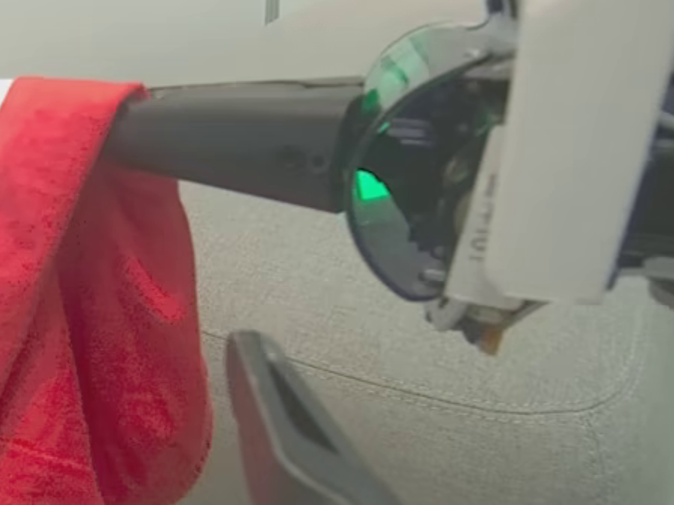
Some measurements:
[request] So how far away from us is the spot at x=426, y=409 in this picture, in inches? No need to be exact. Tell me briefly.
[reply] Along the camera's viewing axis, the spot at x=426, y=409 is 16 in out.
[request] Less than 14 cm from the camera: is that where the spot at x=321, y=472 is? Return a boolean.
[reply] true
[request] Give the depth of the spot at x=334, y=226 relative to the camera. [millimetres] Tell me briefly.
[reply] Looking through the camera, the spot at x=334, y=226 is about 487 mm away.
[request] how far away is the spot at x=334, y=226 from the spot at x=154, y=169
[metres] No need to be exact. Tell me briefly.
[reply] The spot at x=154, y=169 and the spot at x=334, y=226 are 0.33 m apart.
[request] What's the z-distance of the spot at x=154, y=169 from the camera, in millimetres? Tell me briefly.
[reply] The z-distance from the camera to the spot at x=154, y=169 is 158 mm.
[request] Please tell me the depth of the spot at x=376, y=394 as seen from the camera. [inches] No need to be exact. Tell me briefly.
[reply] The camera is separated from the spot at x=376, y=394 by 16 in.
